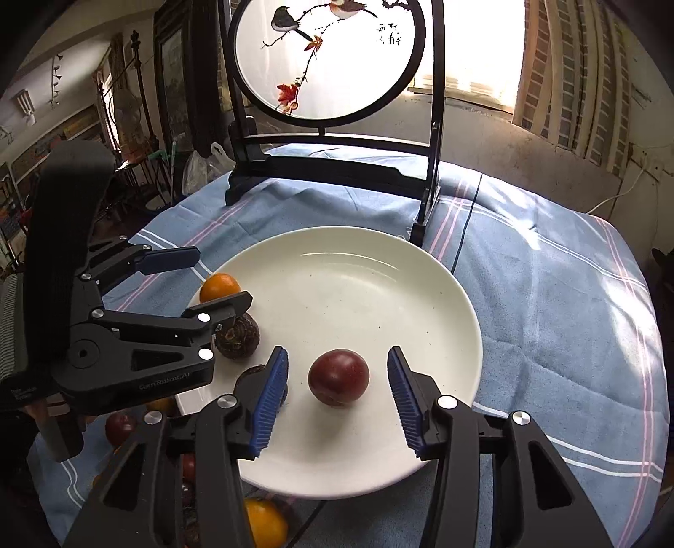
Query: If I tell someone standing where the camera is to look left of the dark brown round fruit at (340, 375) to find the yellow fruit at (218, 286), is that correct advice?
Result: yes
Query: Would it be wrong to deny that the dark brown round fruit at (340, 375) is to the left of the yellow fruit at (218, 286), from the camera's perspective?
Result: no
